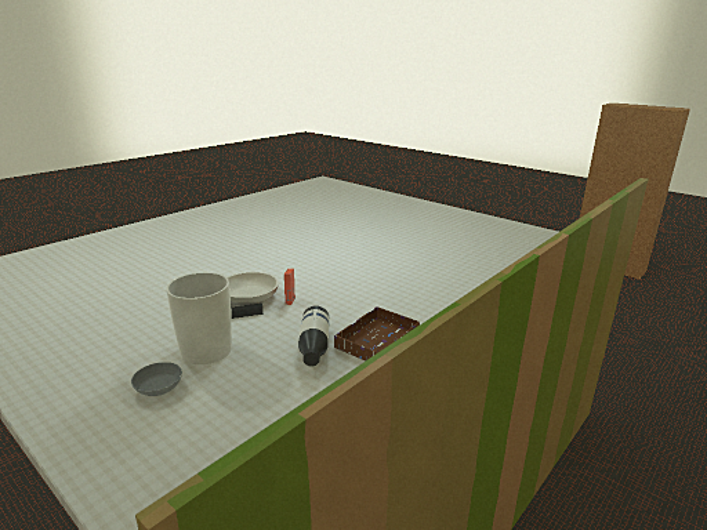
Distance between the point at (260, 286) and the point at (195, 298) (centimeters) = 34.0 centimetres
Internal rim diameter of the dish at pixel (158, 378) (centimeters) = 7.8 centimetres
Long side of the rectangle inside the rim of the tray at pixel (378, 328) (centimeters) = 13.9 centimetres
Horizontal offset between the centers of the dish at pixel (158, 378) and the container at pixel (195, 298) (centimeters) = 12.3 centimetres
